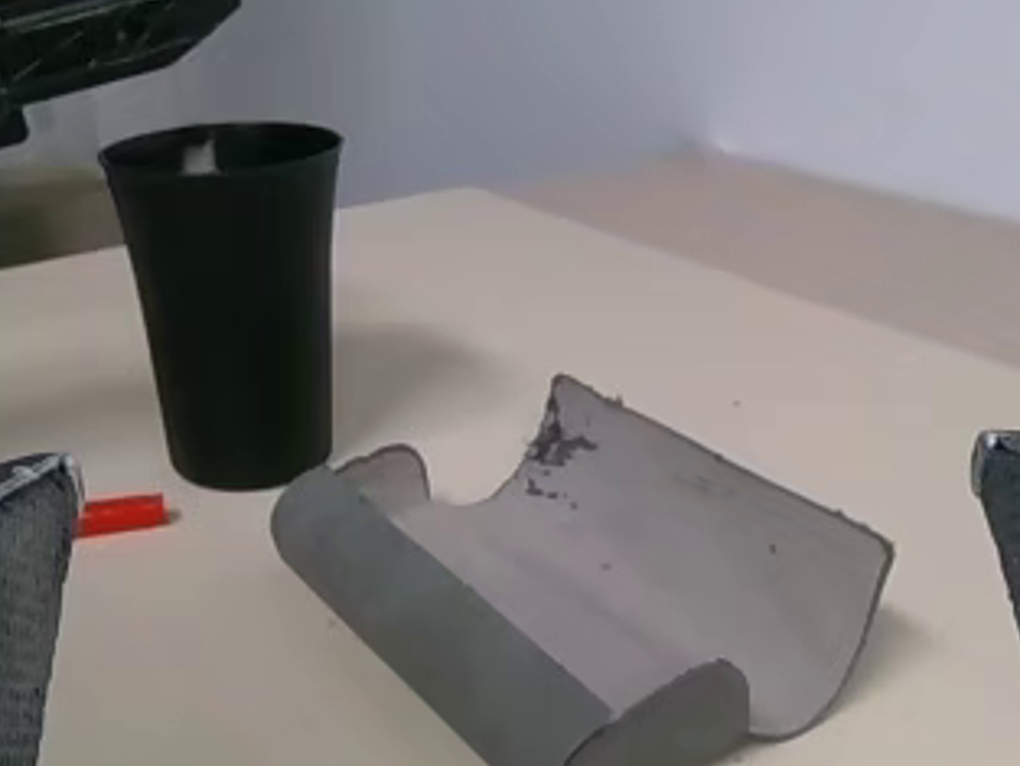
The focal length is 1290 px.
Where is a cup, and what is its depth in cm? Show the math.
Position in the image: (262, 278)
Edge pixels: (221, 125), (221, 487)
Span in pixels = 487 - 125 = 362 px
Real span ≈ 12.8 cm
Depth = focal length × real span / span in pixels = 1290 × 12.8 / 362 = 45.6 cm
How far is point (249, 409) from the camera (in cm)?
43.8
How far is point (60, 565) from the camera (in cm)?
10.0
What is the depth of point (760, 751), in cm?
31.5
